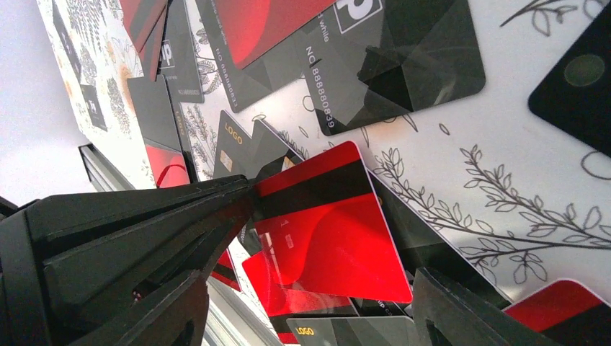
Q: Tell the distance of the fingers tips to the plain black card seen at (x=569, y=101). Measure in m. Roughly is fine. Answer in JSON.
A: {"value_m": 0.08}
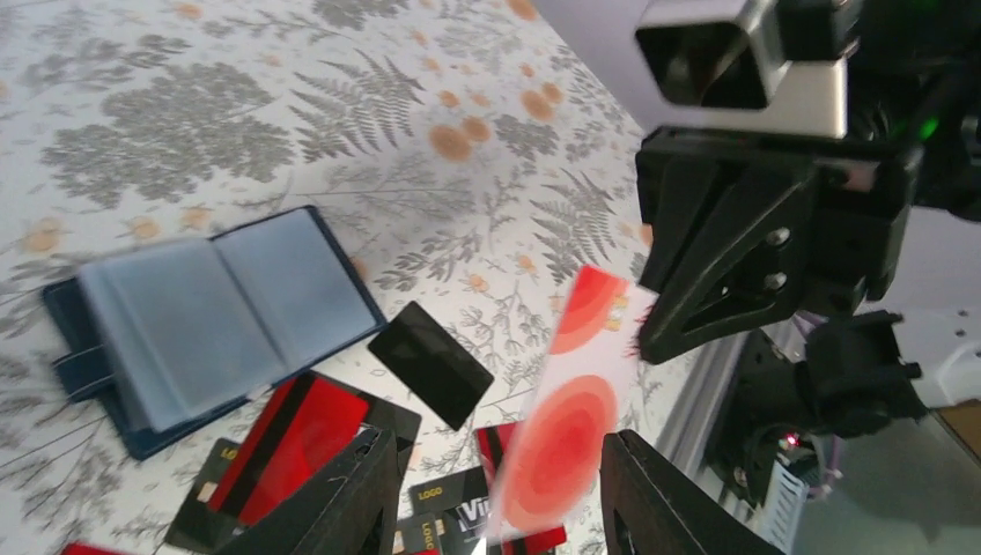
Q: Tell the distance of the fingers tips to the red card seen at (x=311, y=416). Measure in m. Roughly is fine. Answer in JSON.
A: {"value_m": 0.24}
